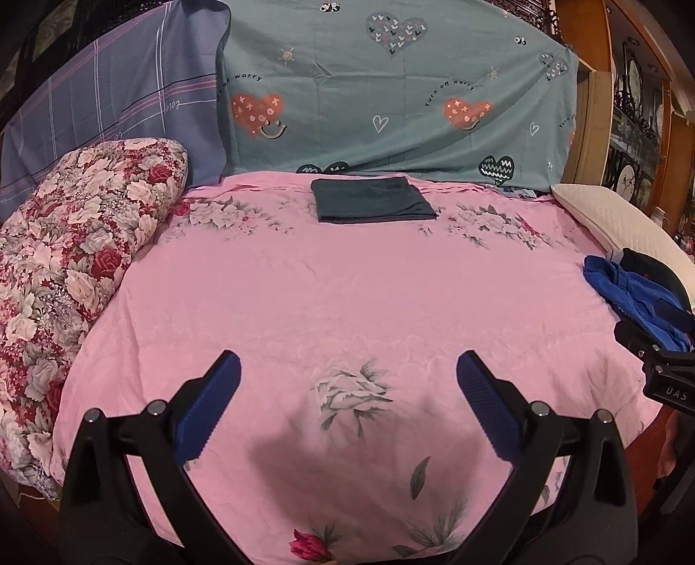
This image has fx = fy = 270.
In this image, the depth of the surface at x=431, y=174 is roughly seven hundred eighteen millimetres.
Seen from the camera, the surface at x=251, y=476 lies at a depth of one hundred sixty-three millimetres.
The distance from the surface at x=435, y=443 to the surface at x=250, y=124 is seven hundred ninety millimetres.
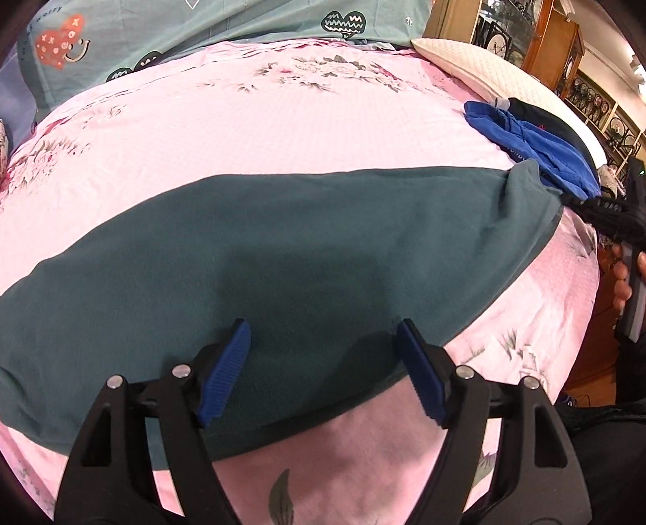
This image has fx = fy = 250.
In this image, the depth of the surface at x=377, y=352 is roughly one hundred twenty-one millimetres.
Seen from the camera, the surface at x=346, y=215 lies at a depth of one hundred sixty-seven millimetres.
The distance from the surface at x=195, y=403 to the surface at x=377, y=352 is ninety millimetres.
